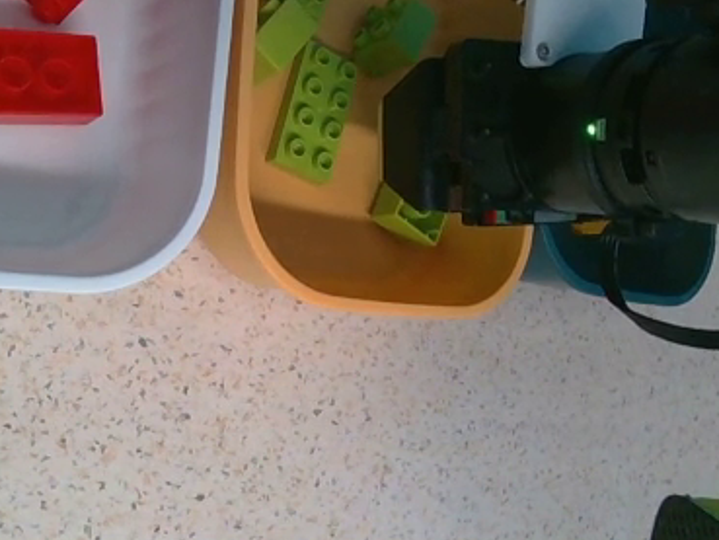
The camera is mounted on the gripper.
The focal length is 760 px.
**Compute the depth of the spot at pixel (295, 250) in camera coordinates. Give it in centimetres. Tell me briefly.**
In camera coordinates, the spot at pixel (295, 250) has a depth of 36.4cm.

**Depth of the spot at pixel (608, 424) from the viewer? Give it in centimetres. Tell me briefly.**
From where the picture was taken, the spot at pixel (608, 424) is about 51.3cm away.

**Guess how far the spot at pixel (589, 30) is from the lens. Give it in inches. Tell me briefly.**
The camera is separated from the spot at pixel (589, 30) by 11.0in.

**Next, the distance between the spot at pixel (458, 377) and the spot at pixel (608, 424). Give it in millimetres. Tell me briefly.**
The straight-line distance between the spot at pixel (458, 377) and the spot at pixel (608, 424) is 140mm.

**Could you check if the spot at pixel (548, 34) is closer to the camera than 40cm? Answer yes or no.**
yes

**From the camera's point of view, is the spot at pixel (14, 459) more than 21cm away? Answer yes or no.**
yes

